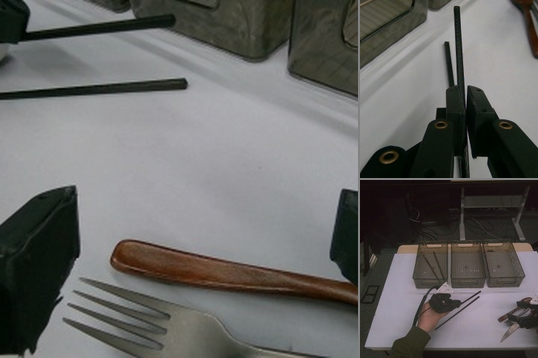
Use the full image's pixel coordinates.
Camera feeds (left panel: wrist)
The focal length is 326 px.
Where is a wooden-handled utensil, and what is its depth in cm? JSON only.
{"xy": [230, 272], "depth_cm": 13.7}
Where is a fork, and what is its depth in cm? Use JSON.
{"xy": [155, 319], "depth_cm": 13.4}
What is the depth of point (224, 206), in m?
0.164
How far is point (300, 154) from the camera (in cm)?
17.5
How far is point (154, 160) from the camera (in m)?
0.193
